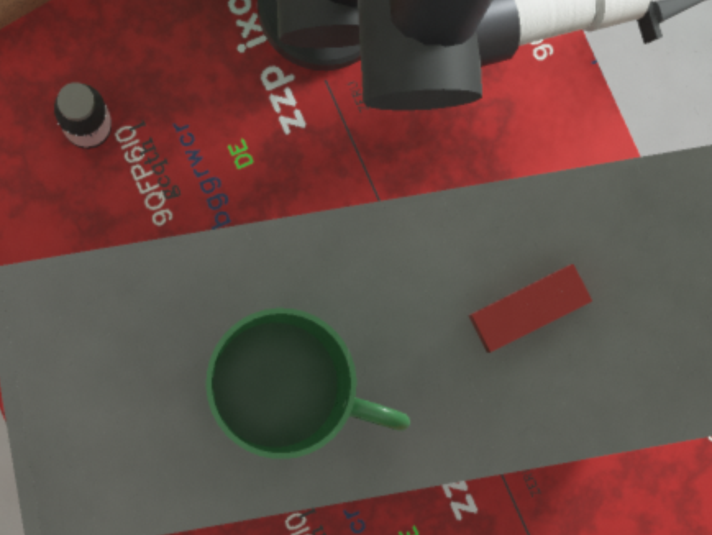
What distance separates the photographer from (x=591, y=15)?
1.338 meters

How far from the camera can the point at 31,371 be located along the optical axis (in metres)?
0.982

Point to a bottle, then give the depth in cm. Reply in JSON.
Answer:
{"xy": [82, 115], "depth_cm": 137.6}

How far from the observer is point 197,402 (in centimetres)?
98.8

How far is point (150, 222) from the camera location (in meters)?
1.499

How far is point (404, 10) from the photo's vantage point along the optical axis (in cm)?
124.3

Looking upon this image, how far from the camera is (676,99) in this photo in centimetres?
238.9

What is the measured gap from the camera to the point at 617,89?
2384 mm

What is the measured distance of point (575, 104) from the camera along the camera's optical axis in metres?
1.538

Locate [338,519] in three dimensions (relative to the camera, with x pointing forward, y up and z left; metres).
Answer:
(1.492, -0.225, 0.015)

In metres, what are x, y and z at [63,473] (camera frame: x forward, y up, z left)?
(0.978, -0.121, 0.173)
